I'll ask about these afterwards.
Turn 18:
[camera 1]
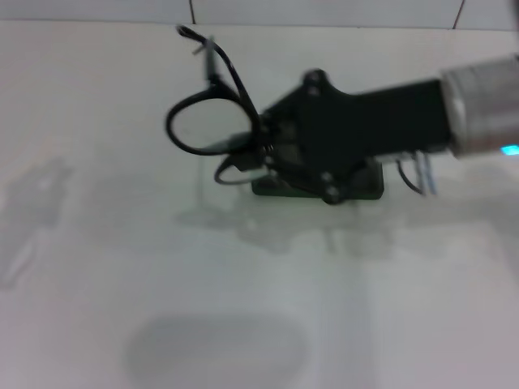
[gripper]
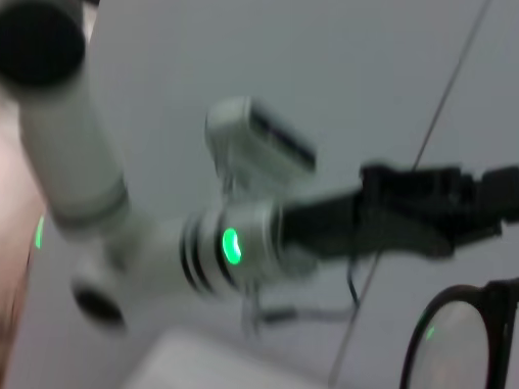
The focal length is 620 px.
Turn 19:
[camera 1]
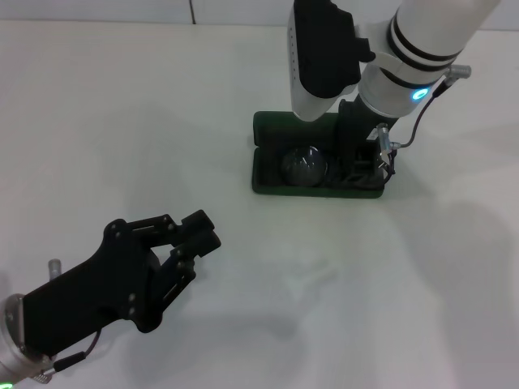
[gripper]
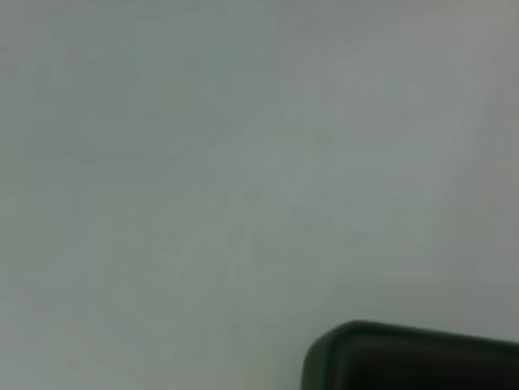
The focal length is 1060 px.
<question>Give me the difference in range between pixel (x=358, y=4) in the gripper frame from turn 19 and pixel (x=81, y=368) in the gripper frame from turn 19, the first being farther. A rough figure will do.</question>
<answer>2 inches.</answer>
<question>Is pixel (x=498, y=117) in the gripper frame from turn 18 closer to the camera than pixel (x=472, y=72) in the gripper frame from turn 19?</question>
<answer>No.</answer>
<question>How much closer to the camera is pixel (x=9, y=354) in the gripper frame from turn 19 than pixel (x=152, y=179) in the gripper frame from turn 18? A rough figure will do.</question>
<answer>18 inches.</answer>
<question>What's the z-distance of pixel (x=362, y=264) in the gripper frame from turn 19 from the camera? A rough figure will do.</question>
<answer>10 inches.</answer>
